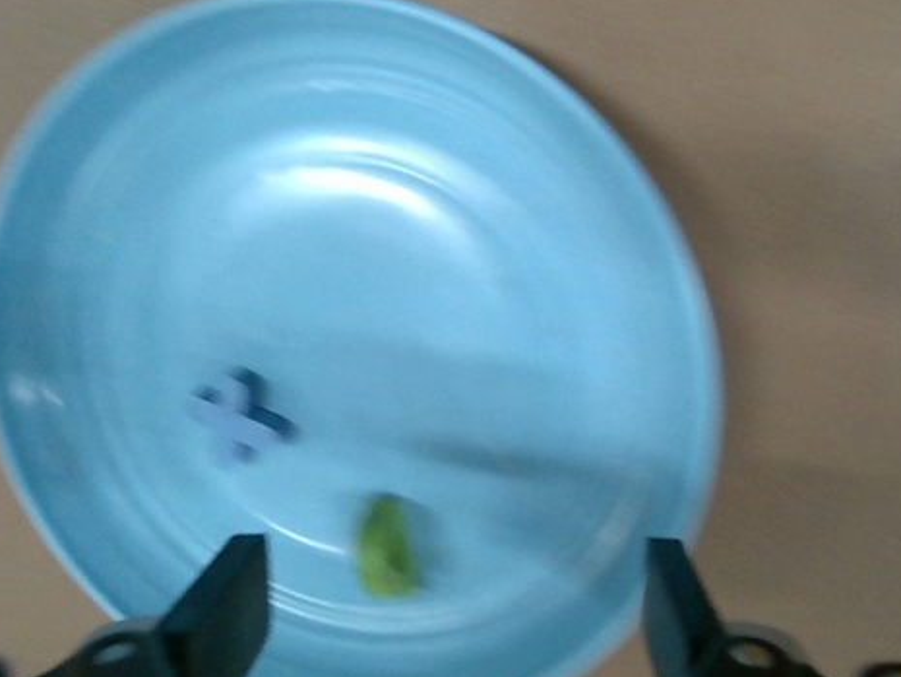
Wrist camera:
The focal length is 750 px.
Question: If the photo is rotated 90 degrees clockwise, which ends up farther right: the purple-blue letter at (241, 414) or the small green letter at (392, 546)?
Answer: the purple-blue letter

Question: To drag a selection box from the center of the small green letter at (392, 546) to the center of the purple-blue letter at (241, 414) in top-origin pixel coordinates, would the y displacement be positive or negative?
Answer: negative

